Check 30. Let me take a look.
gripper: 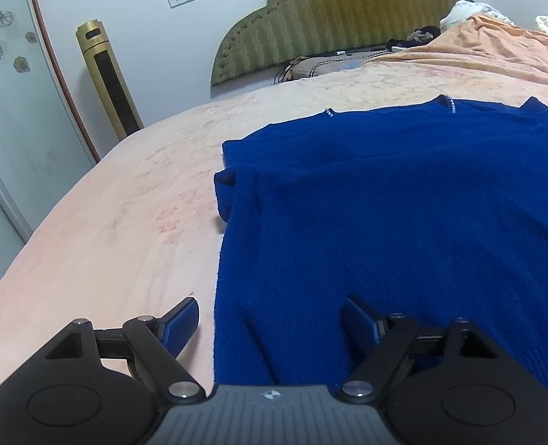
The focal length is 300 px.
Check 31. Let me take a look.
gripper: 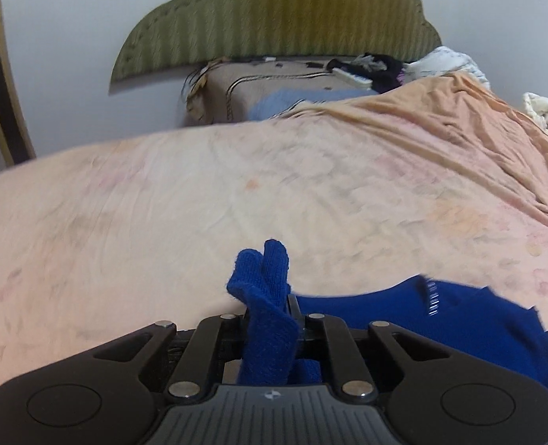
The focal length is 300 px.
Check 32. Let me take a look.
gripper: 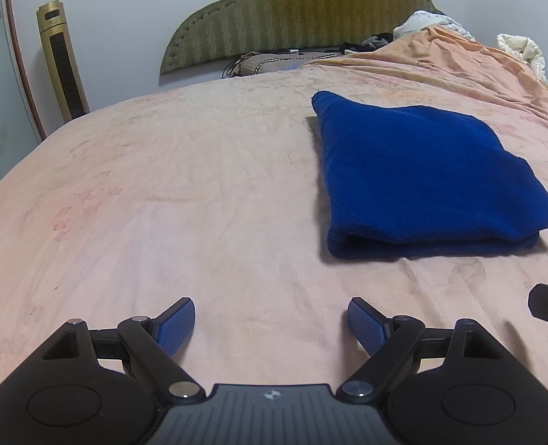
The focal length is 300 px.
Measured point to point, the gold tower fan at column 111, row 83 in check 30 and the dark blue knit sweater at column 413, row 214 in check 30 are 1294 millimetres apart.
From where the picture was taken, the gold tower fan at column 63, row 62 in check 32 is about 870 millimetres away.
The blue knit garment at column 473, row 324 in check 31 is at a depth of 247 millimetres.
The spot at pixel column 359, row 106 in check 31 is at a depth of 609 millimetres.
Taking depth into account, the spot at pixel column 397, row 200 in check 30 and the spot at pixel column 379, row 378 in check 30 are 150 millimetres apart.
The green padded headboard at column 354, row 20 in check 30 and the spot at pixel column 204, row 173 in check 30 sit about 1505 millimetres from each other.
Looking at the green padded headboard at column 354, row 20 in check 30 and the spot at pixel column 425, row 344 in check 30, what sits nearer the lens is the spot at pixel column 425, row 344 in check 30.
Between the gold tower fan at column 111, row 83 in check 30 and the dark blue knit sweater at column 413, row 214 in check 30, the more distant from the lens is the gold tower fan.
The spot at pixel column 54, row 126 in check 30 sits 1019 millimetres from the camera.
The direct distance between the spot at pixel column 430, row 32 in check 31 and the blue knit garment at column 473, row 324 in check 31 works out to 2058 millimetres.
